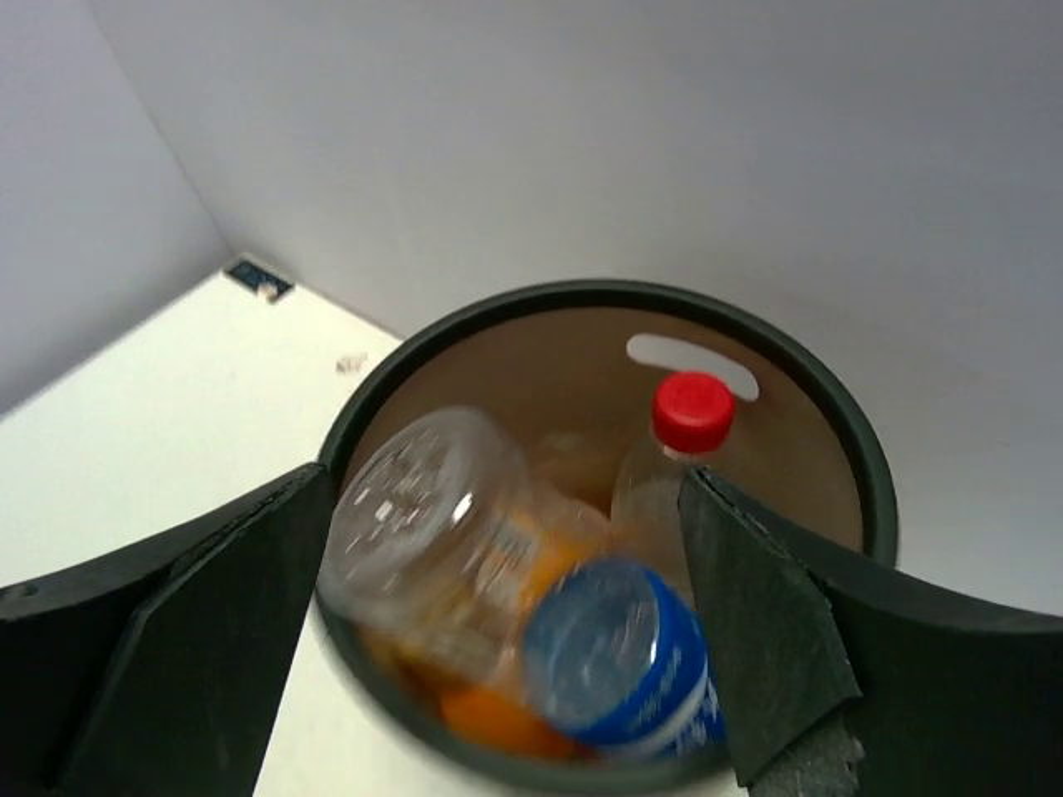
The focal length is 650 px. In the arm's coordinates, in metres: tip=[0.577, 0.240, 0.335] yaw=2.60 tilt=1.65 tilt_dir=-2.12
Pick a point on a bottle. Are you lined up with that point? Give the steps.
Bottle: pixel (691, 402)
Where the gripper would land if lowered straight down: (547, 655)
Gap right in the image ≈ 0.060 m
Gap up in the image ≈ 0.085 m
Image right, in the arm's axes = (cos(yaw), sin(yaw)) = (cos(2.60), sin(2.60)) = (-0.857, 0.516)
Image up, in the arm's axes = (-sin(yaw), cos(yaw)) = (-0.516, -0.857)
Move = gap right × image right + gap up × image up = 0.060 × (-0.857, 0.516) + 0.085 × (-0.516, -0.857) = (-0.095, -0.042) m
Target = tip + move = (0.577, 0.240) + (-0.095, -0.042) = (0.482, 0.198) m
Length of the move = √((-0.095)² + (-0.042)²) = 0.104 m
Lined up (within 0.02 m)? 0.104 ≥ 0.02, so no
